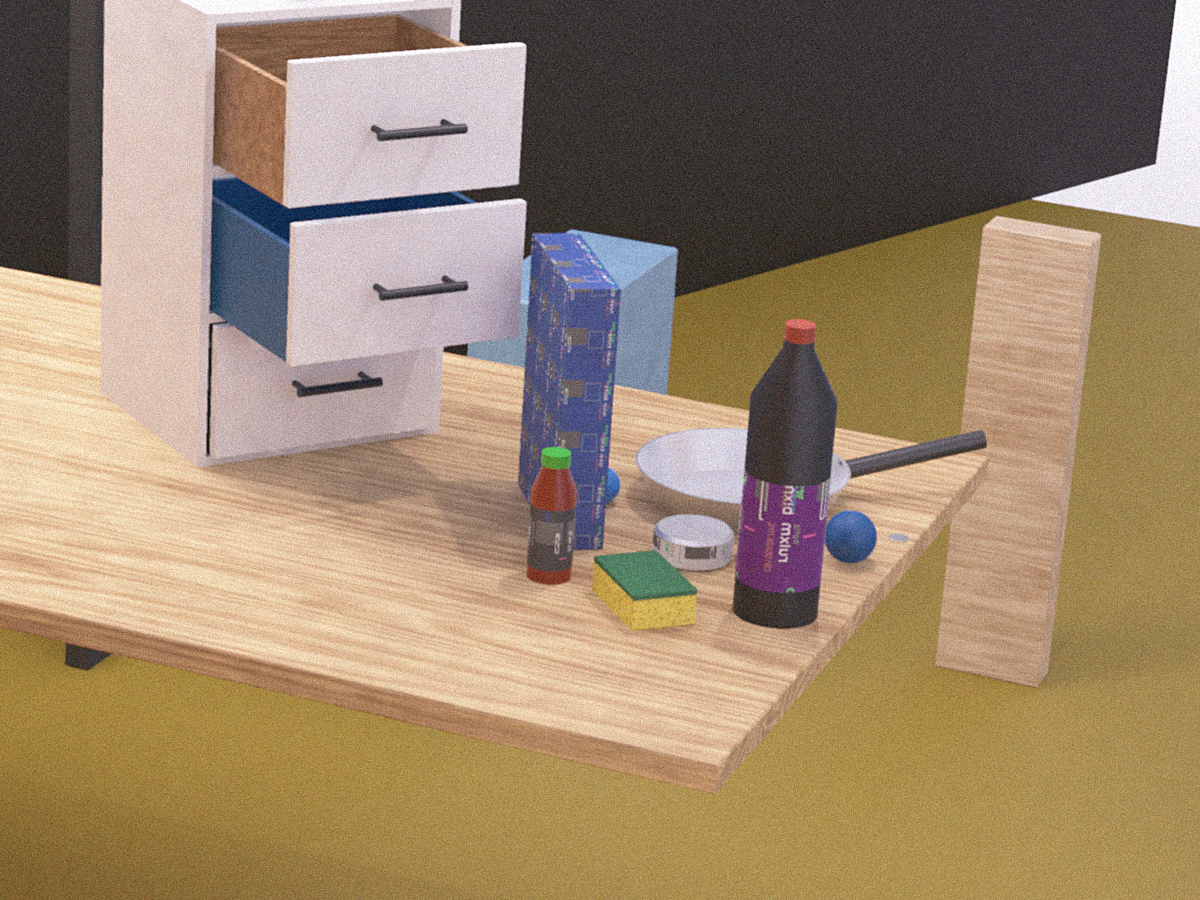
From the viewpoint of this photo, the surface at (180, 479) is 3.6 metres away.
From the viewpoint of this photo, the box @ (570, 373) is 3.4 metres away.
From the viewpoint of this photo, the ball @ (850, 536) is 3.4 metres away.
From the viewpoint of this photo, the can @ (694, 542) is 3.4 metres away.
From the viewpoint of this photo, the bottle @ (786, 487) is 3.2 metres away.
